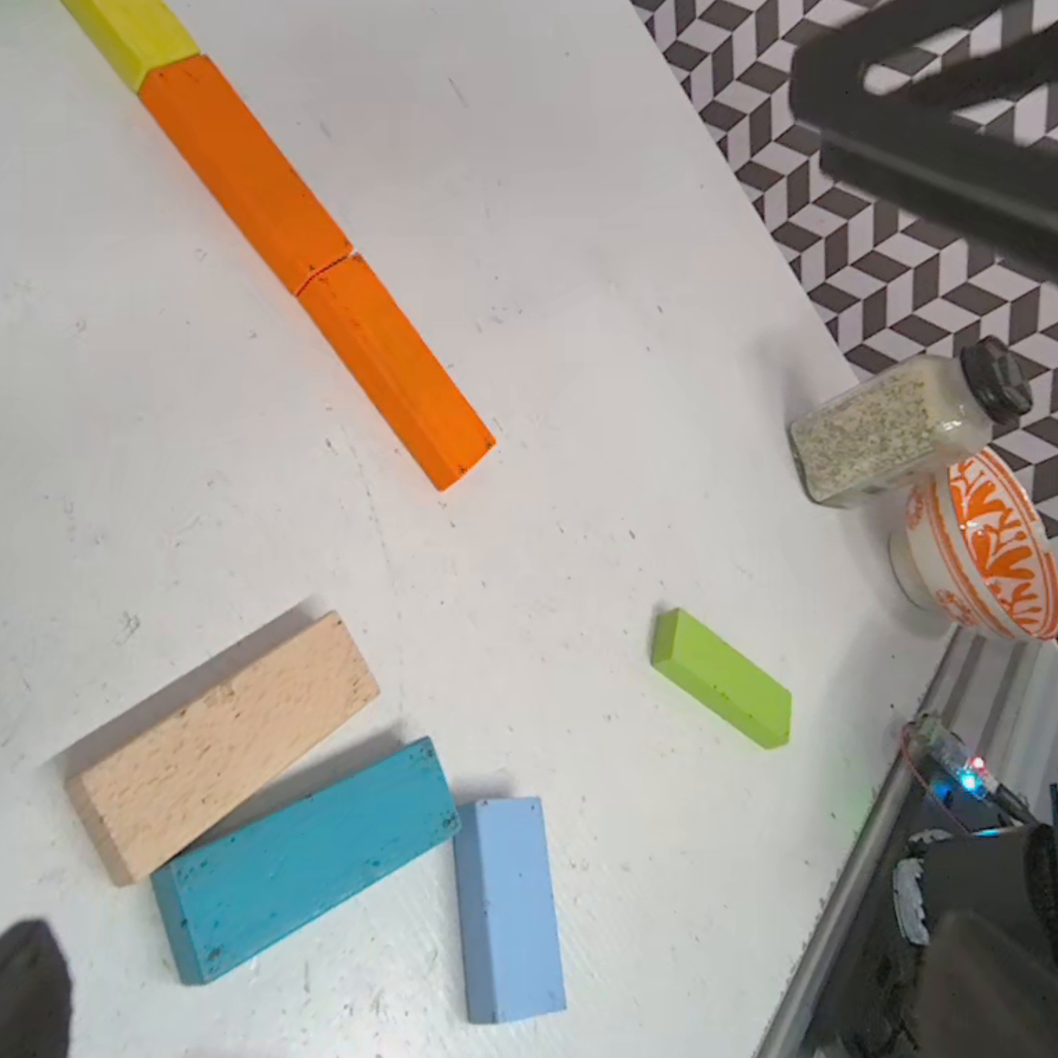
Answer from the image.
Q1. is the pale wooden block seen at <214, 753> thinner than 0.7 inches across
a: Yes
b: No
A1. b

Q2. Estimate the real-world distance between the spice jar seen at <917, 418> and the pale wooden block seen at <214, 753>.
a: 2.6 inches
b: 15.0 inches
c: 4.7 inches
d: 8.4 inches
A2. b

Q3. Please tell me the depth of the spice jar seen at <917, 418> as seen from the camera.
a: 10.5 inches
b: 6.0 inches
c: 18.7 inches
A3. c

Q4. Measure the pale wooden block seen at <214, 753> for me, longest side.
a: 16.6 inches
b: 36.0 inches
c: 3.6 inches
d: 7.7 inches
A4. c

